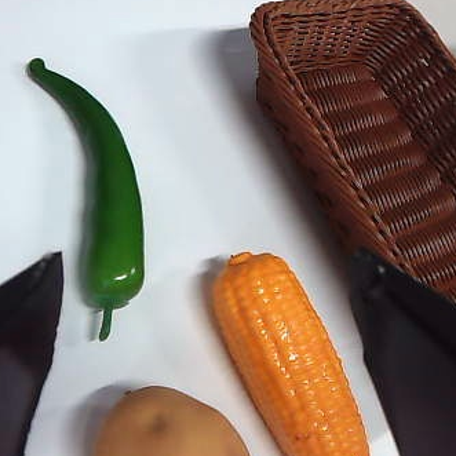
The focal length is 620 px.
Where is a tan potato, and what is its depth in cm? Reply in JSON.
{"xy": [171, 436], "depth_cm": 26.3}
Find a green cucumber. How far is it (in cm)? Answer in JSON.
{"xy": [116, 201], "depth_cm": 34.9}
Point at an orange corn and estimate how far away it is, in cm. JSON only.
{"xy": [292, 367], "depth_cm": 31.9}
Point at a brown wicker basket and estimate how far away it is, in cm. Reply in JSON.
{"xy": [418, 160], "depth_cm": 51.2}
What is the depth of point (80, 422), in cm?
30.8
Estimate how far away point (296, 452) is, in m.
0.317
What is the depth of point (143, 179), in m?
0.400
